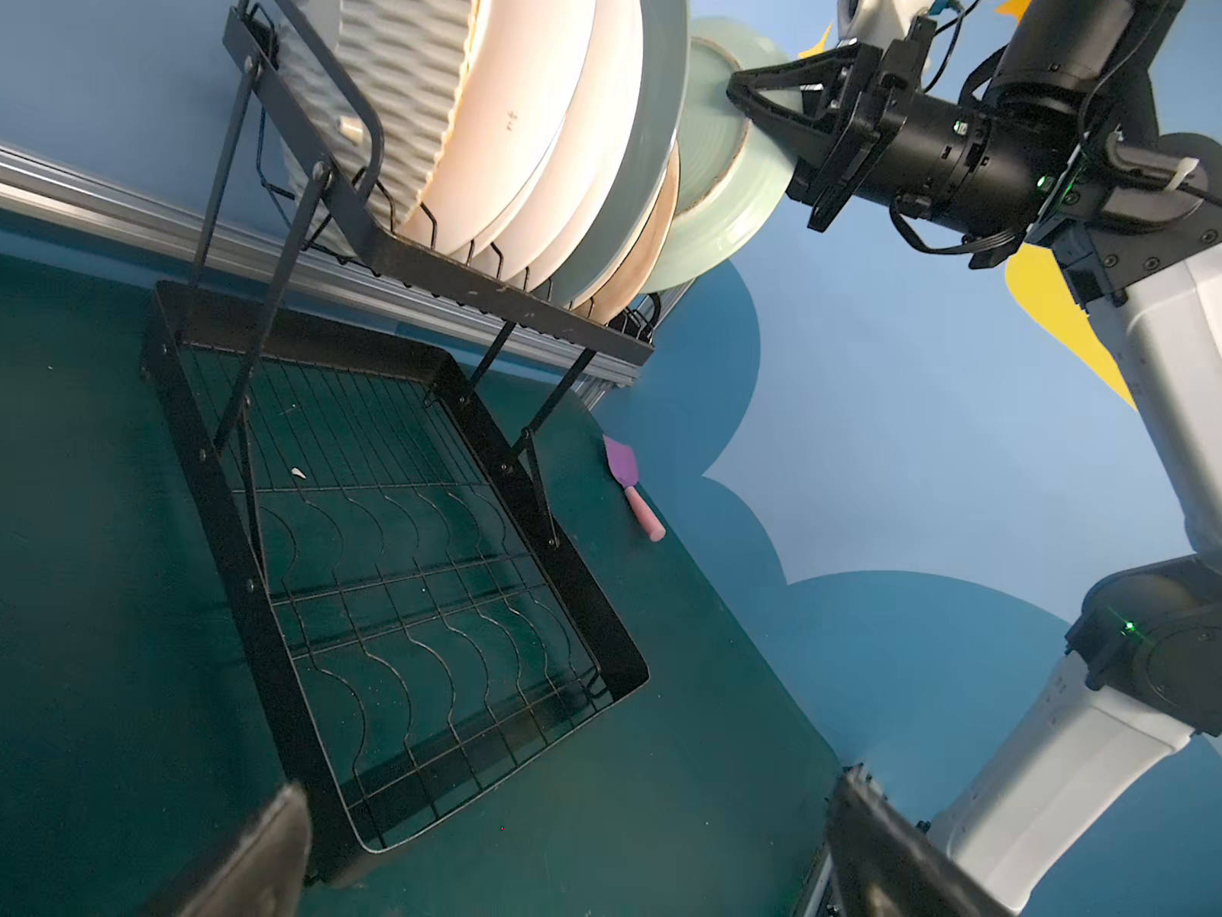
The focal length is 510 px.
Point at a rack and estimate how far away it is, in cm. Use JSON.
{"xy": [438, 644], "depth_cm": 41.1}
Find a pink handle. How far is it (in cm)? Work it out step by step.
Pixel: (651, 526)
Edge pixels: (625, 487), (660, 538)
Apparent size = √((660 − 625)² + (538 − 487)²) = 62 px
True size ≈ 8.9 cm
Distance from the camera = focal length × true size ÷ apparent size = 510 × 8.9 ÷ 62 = 73.2 cm
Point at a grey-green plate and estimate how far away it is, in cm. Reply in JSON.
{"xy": [601, 253], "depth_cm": 29.5}
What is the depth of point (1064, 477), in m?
0.596
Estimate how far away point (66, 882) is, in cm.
22.0
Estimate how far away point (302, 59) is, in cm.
25.1
